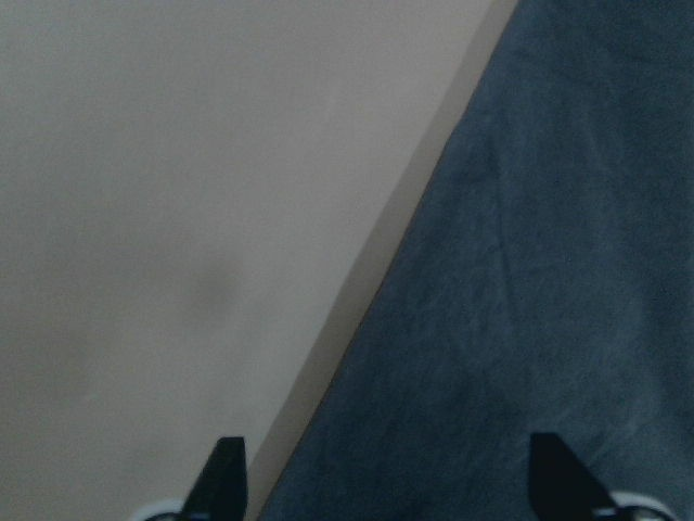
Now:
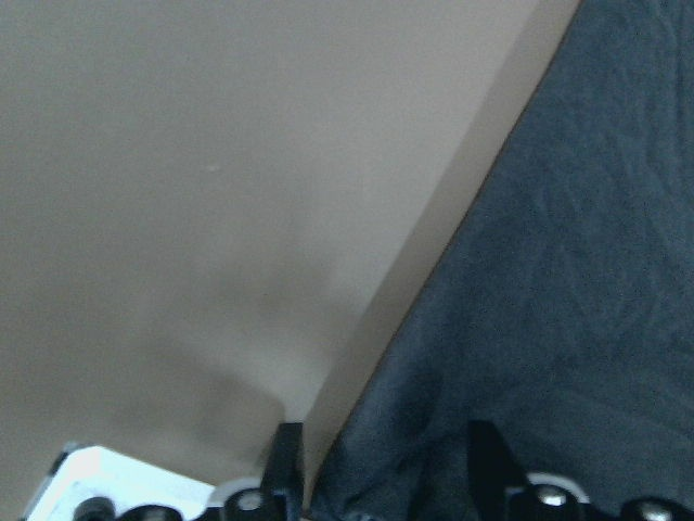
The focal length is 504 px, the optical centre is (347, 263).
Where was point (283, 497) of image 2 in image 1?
on the gripper
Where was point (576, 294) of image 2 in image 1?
out of view
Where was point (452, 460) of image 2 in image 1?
out of view
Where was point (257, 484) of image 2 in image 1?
on the gripper
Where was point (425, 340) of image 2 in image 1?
out of view
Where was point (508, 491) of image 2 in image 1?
on the gripper
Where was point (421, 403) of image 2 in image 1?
out of view
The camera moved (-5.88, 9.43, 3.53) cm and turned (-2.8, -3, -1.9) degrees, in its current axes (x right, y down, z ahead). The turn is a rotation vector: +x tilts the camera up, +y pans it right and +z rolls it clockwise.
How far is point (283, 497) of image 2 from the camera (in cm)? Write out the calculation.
Same point in image 1: it moves with the camera, so can't triangulate
Depth by eye ≈ 11.5 cm
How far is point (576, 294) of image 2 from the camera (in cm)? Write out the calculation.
Same point in image 1: out of view, so can't triangulate
Depth by eye ≈ 19.6 cm
